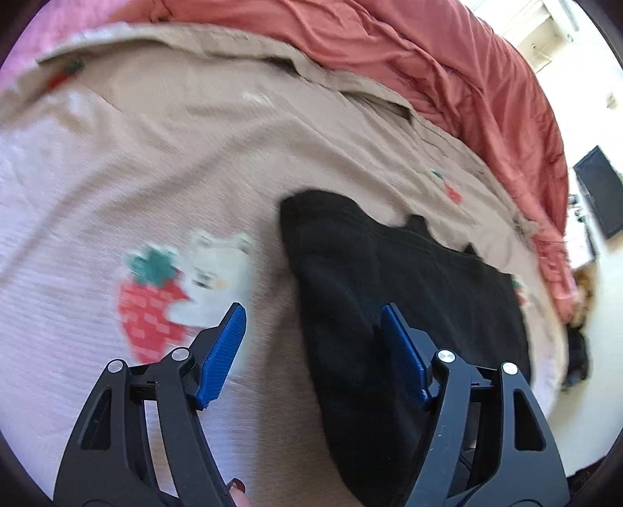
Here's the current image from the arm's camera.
**Question:** How far off is the surface at (162, 339) from whoever took this picture?
[a] 2.2 inches
[b] 7.8 inches
[c] 14.5 inches
[d] 4.2 inches
**Answer:** d

**Question:** Between the surface at (358, 163) and the surface at (337, 371), which is at greater depth?
[a] the surface at (337, 371)
[b] the surface at (358, 163)
**Answer:** b

**Question:** The surface at (435, 139) is how far from the surface at (389, 449)?
[a] 9.6 inches
[b] 19.4 inches
**Answer:** b

**Question:** Which one is closer up, the surface at (427, 137) or the surface at (389, 449)?
[a] the surface at (427, 137)
[b] the surface at (389, 449)
**Answer:** b

**Question:** How far into the scene is the surface at (427, 99), counting from the camera?
[a] 16.1 inches
[b] 29.3 inches
**Answer:** a

**Question:** If I'm looking through this camera, how far away is the surface at (435, 139)?
[a] 25.4 inches
[b] 41.6 inches
[c] 9.5 inches
[d] 15.6 inches
**Answer:** d

